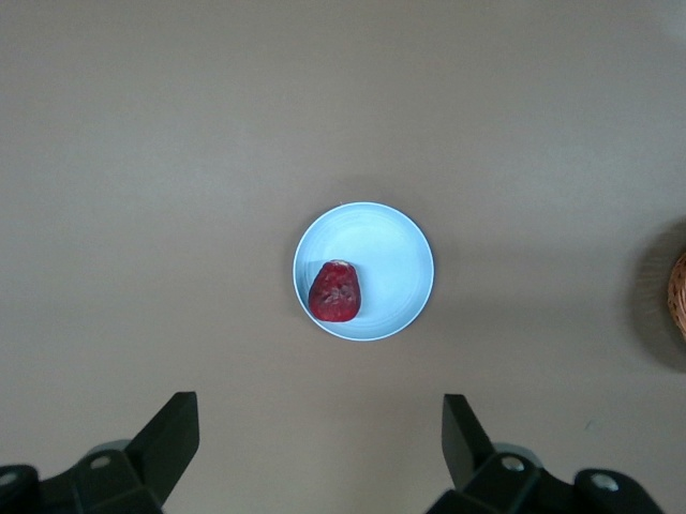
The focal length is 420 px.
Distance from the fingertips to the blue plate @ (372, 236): 17.6 inches.
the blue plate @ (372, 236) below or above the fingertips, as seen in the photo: Above.
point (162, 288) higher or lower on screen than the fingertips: Higher.
